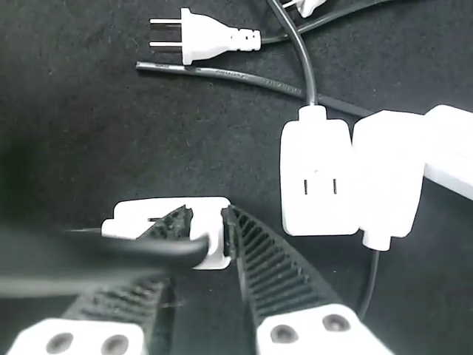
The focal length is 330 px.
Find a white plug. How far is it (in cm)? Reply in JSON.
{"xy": [208, 38], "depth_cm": 15.8}
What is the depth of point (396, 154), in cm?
13.1
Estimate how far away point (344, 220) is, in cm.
13.5
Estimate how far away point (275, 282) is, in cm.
9.3
